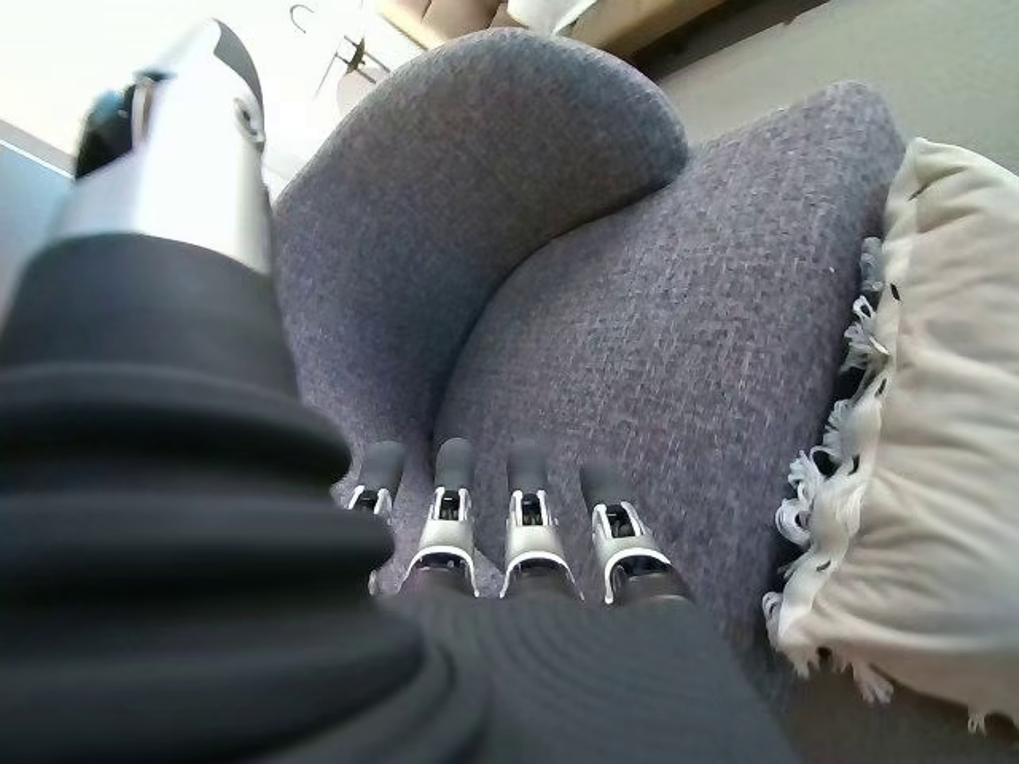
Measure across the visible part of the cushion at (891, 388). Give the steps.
True span ≈ 37.9 cm
Endpoints: (891, 185), (891, 678)
Span in the image = 678 - 185 = 493 px
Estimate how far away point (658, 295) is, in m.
0.526
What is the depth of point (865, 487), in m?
0.334
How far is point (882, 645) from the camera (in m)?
0.313
